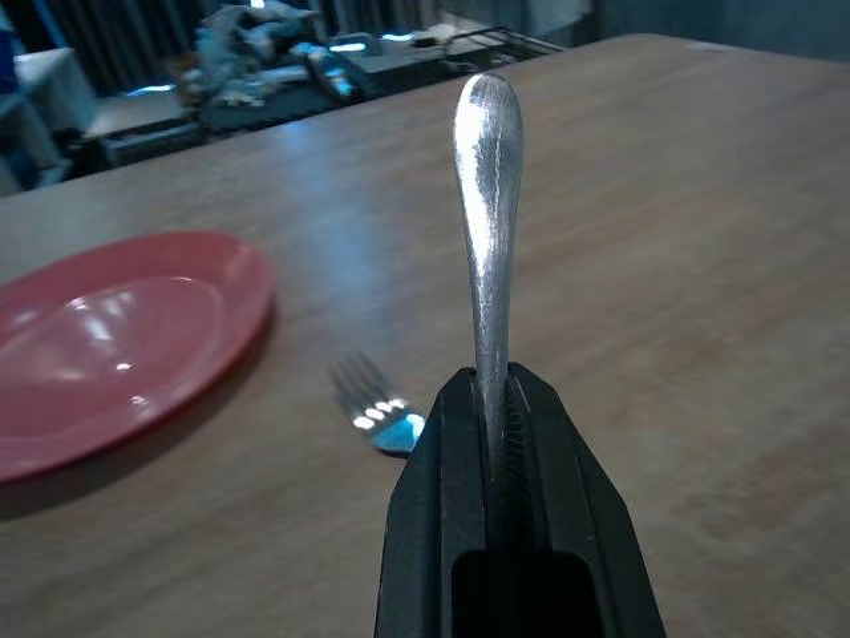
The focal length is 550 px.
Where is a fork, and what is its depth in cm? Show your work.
Position in the image: (376, 411)
Edge pixels: (354, 426), (392, 391)
Size in the image = sqrt((392 - 354)^2 + (426 - 391)^2) = 52 px
True size: about 2.2 cm
Depth = focal length * true size / size in the image = 550 * 2.2 / 52 = 23.3 cm
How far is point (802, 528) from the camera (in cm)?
16.1
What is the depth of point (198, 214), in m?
0.435
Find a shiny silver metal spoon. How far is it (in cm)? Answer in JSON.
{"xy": [488, 120], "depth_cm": 11.7}
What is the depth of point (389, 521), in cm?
7.2
